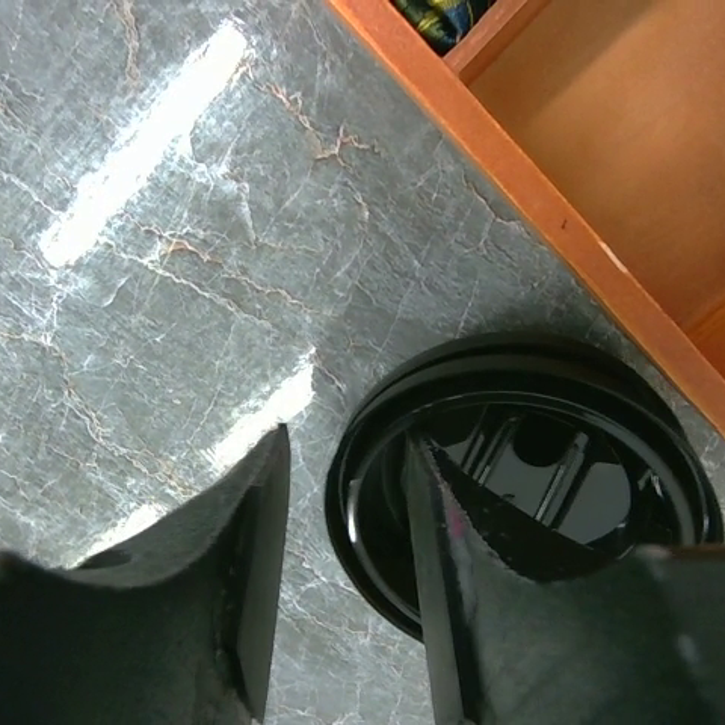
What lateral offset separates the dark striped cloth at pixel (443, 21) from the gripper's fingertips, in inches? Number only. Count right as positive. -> 0.7
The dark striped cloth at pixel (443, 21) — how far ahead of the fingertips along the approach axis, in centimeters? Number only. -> 2.5
